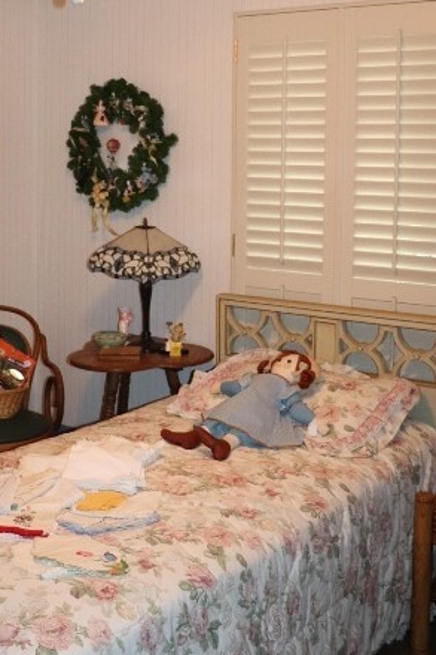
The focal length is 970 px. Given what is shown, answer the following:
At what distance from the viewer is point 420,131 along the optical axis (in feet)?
12.4

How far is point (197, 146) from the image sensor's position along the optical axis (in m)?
4.44

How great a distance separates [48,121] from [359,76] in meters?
1.82

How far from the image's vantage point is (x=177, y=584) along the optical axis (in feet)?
7.89

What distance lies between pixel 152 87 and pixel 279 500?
7.79 feet

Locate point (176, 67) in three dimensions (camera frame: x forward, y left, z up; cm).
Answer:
(445, 19, 122)

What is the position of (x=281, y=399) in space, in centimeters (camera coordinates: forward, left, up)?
(350, -23, -25)

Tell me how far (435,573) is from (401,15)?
82.2 inches

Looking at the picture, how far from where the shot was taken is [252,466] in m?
3.18

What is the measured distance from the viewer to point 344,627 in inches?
118

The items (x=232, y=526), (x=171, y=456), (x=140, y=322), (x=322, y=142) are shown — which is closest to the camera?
(x=232, y=526)

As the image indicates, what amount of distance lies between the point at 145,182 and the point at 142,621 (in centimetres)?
267

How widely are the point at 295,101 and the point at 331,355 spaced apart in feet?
3.53

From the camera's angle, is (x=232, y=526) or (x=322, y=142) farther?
(x=322, y=142)

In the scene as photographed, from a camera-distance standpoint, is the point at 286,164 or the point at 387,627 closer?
the point at 387,627

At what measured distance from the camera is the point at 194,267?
14.2 ft

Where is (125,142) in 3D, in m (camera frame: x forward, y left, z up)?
(4.67, 0.45, 0.91)

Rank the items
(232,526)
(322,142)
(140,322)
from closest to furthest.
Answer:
(232,526) → (322,142) → (140,322)

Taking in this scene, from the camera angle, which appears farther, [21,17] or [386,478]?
[21,17]

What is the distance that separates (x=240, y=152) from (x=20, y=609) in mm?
2551

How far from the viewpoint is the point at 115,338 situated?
14.2ft

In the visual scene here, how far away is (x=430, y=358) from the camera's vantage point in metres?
3.81

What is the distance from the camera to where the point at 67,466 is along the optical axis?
3.01 m
